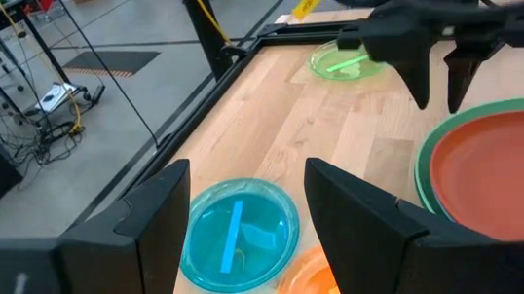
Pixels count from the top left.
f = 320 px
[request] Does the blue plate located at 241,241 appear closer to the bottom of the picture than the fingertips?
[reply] Yes.
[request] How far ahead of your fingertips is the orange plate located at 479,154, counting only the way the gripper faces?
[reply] Around 0.197 m forward.
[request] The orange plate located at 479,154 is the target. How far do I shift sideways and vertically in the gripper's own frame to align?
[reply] To line the gripper up with the orange plate located at 479,154 in its own frame, it should move 0.262 m to the right and 0.087 m down.
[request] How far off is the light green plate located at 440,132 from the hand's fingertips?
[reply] Roughly 0.348 m.
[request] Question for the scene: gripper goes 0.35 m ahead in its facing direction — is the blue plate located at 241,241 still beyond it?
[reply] no
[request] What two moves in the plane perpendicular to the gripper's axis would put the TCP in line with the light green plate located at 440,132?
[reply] The alignment correction needed for the light green plate located at 440,132 in the gripper's frame is 0.244 m to the right and 0.078 m down.
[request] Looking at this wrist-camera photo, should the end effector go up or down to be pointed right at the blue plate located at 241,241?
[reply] Down.
